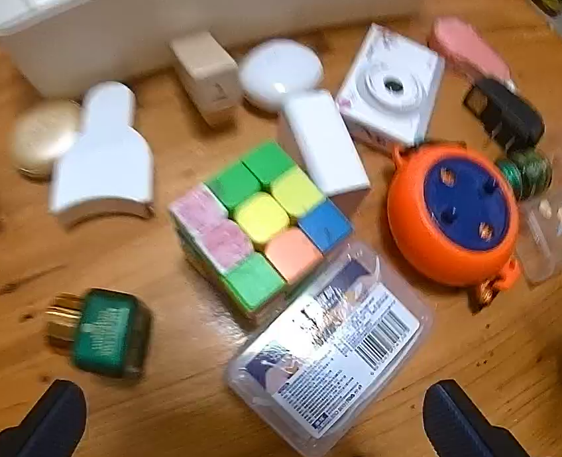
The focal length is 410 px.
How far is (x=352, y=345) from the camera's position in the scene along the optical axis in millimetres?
162

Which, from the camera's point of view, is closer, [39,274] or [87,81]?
[39,274]

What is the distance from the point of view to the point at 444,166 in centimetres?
19.8

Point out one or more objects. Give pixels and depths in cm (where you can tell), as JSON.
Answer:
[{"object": "colourful cube", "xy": [260, 229], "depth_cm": 15.4}, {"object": "clear plastic box", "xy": [329, 349]}, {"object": "green bottle", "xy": [101, 332], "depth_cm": 15.1}, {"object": "orange round reel", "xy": [452, 213], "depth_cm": 18.4}]

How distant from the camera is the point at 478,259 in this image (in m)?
0.181

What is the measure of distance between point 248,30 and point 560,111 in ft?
0.841

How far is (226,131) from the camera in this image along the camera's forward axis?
23.1 centimetres

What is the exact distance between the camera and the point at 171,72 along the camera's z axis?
9.61 inches

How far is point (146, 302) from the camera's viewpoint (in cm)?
19.3

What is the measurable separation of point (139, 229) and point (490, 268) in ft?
0.599

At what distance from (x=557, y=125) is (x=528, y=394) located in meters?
0.209

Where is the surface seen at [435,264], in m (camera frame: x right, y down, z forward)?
(0.075, 0.016, 0.186)

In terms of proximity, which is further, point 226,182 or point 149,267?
point 149,267

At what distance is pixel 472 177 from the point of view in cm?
19.7

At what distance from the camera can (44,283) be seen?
0.627 feet

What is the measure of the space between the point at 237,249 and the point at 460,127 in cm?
18.7

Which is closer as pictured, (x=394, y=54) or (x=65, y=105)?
(x=65, y=105)

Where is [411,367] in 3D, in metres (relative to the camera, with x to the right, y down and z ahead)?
(0.069, 0.070, 0.194)
